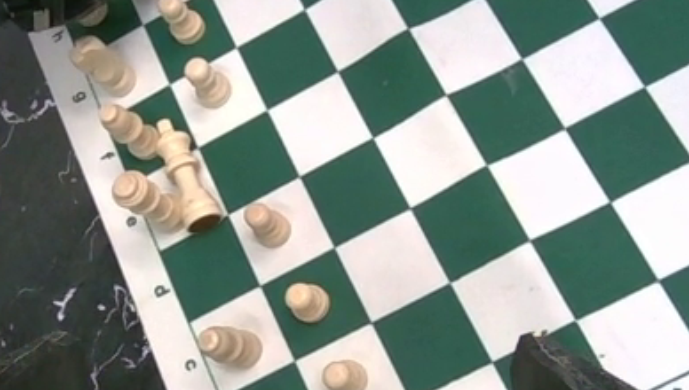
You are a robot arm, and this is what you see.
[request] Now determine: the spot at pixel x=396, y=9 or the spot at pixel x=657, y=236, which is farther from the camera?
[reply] the spot at pixel x=396, y=9
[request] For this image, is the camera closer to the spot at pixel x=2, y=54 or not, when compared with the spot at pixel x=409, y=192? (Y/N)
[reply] N
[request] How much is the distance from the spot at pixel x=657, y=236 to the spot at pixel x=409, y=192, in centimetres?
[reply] 10.3 cm
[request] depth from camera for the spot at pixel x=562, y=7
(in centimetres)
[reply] 34.5 cm
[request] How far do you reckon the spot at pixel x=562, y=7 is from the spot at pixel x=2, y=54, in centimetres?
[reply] 27.9 cm
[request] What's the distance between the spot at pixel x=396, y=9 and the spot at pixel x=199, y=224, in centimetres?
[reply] 13.3 cm
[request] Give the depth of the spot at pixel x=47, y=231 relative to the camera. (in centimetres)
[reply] 36.9 cm
